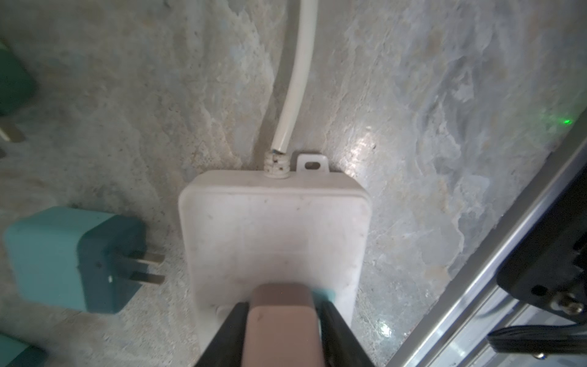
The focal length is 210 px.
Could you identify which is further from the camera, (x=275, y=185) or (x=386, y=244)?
(x=386, y=244)

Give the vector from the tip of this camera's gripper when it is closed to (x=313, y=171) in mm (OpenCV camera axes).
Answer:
(15, -62, 5)

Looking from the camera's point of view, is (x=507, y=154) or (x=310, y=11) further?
(x=507, y=154)

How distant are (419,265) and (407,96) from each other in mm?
94

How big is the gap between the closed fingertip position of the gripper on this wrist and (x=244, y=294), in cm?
1.9

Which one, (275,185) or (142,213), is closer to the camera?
(275,185)

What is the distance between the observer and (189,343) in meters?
0.145

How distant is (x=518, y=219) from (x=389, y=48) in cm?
12.0

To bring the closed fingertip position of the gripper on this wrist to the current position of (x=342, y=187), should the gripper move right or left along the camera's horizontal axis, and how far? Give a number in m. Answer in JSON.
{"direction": "right", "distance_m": 0.024}

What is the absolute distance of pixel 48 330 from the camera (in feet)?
0.452

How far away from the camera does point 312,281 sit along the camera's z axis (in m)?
0.092

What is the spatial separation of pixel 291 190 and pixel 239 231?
0.083 ft

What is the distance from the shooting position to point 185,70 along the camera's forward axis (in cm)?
9.0

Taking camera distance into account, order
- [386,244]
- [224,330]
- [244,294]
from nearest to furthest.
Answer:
[224,330]
[244,294]
[386,244]

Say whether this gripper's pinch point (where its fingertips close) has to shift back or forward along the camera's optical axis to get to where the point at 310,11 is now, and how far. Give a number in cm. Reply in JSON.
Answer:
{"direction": "back", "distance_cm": 1.8}

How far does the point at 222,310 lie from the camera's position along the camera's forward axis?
9.5cm

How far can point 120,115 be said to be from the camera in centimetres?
9.6

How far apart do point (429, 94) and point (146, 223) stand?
0.517 feet

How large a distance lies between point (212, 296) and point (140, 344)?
10.2 cm

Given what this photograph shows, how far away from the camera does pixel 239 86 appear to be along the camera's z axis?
93 mm

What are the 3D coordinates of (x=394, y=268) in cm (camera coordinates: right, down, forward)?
(7.0, 4.3, 12.9)

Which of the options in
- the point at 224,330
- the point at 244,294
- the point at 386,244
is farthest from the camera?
the point at 386,244

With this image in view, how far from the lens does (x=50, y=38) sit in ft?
0.280

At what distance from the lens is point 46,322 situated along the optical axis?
0.445 ft

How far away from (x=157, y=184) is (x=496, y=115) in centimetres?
17.3

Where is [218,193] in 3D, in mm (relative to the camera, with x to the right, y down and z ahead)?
(-24, -1, 77)

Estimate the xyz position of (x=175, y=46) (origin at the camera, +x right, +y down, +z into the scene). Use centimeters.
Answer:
(-4.6, -6.0, 8.8)
